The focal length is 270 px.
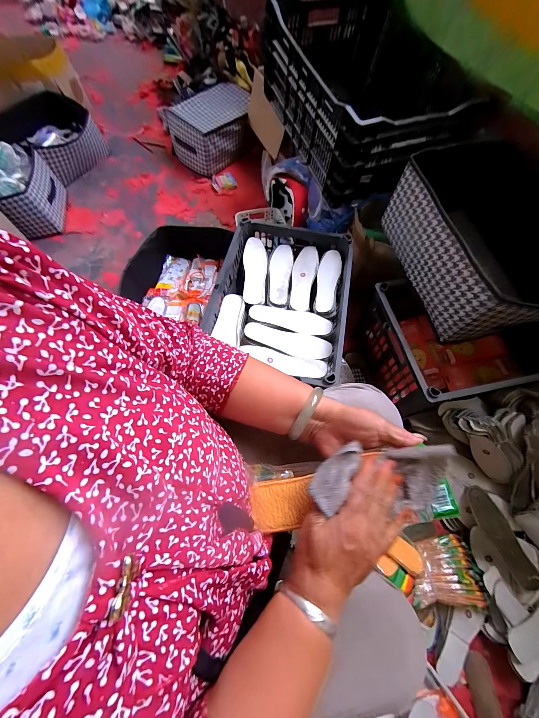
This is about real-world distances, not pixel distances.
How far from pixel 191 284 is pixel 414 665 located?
103.9cm

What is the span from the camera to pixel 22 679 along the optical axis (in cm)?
11.9

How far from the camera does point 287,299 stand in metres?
0.76

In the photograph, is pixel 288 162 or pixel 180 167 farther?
pixel 180 167

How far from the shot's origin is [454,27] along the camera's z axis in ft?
2.62

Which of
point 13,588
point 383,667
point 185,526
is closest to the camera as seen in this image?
point 13,588

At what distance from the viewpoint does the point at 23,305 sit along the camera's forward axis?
0.16 metres

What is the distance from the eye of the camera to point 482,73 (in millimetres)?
706

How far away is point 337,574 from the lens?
0.24 meters

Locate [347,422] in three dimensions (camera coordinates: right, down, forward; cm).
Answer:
(9.1, 7.4, 30.7)

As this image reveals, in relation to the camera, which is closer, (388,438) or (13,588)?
(13,588)

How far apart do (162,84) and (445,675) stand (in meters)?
2.95

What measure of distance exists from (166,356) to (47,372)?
0.12m

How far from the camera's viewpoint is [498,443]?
0.62m

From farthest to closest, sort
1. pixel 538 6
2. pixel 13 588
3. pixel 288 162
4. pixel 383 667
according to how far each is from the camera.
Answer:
pixel 288 162
pixel 538 6
pixel 383 667
pixel 13 588

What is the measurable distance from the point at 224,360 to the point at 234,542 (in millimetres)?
191

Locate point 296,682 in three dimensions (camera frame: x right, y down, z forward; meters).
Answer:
(0.022, 0.263, 0.211)

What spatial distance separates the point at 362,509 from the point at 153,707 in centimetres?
20.3

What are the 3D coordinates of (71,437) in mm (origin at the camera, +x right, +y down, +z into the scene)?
(-113, 45, 155)

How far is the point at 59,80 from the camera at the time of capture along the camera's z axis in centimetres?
151.5

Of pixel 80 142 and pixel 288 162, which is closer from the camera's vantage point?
pixel 288 162

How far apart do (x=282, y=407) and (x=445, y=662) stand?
0.76 meters

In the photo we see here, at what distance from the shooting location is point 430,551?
2.054 ft
